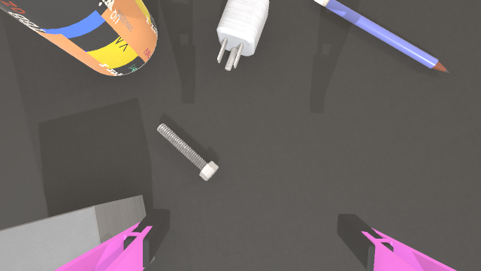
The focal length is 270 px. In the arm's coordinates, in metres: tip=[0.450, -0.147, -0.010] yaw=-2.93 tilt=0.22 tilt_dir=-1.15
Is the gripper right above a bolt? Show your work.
Bolt: pixel (189, 153)
Spot straight below the gripper: (252, 204)
Gap right in the image ~ -0.049 m
Gap up in the image ~ 0.037 m
Image right, in the arm's axes = (cos(yaw), sin(yaw)) = (cos(-2.93), sin(-2.93)) = (-0.978, -0.210)
Image up, in the arm's axes = (-sin(yaw), cos(yaw)) = (0.210, -0.978)
Move = gap right * image right + gap up * image up = -0.049 * (-0.978, -0.210) + 0.037 * (0.210, -0.978) = (0.056, -0.026) m
Target = tip + move = (0.450, -0.147) + (0.056, -0.026) = (0.506, -0.173) m
Distance to move = sqrt(0.056**2 + (-0.026)**2) = 0.062 m
Lined up (within 0.02 m)? 0.062 >= 0.02, so no
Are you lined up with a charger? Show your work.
Charger: pixel (241, 28)
Spot straight below the gripper: (252, 204)
Gap right in the image ~ -0.011 m
Gap up in the image ~ 0.125 m
Image right, in the arm's axes = (cos(yaw), sin(yaw)) = (cos(-2.93), sin(-2.93)) = (-0.978, -0.210)
Image up, in the arm's axes = (-sin(yaw), cos(yaw)) = (0.210, -0.978)
Move = gap right * image right + gap up * image up = -0.011 * (-0.978, -0.210) + 0.125 * (0.210, -0.978) = (0.037, -0.120) m
Target = tip + move = (0.450, -0.147) + (0.037, -0.120) = (0.487, -0.267) m
Distance to move = sqrt(0.037**2 + (-0.120)**2) = 0.126 m
Lined up (within 0.02 m)? 0.126 >= 0.02, so no
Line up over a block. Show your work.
Block: pixel (66, 235)
Spot straight below the gripper: (252, 204)
Gap right in the image ~ -0.098 m
Gap up in the image ~ -0.011 m
Image right, in the arm's axes = (cos(yaw), sin(yaw)) = (cos(-2.93), sin(-2.93)) = (-0.978, -0.210)
Image up, in the arm's axes = (-sin(yaw), cos(yaw)) = (0.210, -0.978)
Move = gap right * image right + gap up * image up = -0.098 * (-0.978, -0.210) + (-0.011) * (0.210, -0.978) = (0.094, 0.031) m
Target = tip + move = (0.450, -0.147) + (0.094, 0.031) = (0.544, -0.116) m
Distance to move = sqrt(0.094**2 + 0.031**2) = 0.099 m
Lined up before moving (within 0.02 m)? 0.099 >= 0.02, so no
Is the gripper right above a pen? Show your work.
Pen: pixel (382, 34)
Spot straight below the gripper: (252, 204)
Gap right in the image ~ 0.101 m
Gap up in the image ~ 0.135 m
Image right, in the arm's axes = (cos(yaw), sin(yaw)) = (cos(-2.93), sin(-2.93)) = (-0.978, -0.210)
Image up, in the arm's axes = (-sin(yaw), cos(yaw)) = (0.210, -0.978)
Move = gap right * image right + gap up * image up = 0.101 * (-0.978, -0.210) + 0.135 * (0.210, -0.978) = (-0.070, -0.153) m
Target = tip + move = (0.450, -0.147) + (-0.070, -0.153) = (0.380, -0.300) m
Distance to move = sqrt((-0.070)**2 + (-0.153)**2) = 0.168 m
Lined up (within 0.02 m)? 0.168 >= 0.02, so no
